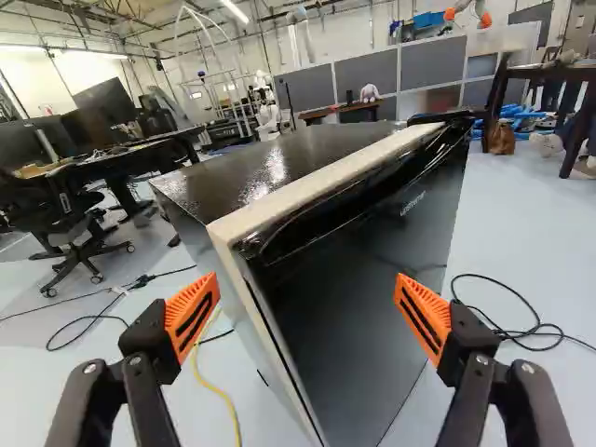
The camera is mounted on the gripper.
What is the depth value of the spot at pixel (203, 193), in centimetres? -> 29.3 centimetres
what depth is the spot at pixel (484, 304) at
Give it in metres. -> 0.968 metres
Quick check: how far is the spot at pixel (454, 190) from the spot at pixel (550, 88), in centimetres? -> 436.5 centimetres
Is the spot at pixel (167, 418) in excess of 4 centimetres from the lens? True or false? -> true
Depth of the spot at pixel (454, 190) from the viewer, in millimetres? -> 421 millimetres
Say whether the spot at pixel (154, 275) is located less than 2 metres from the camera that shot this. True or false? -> true
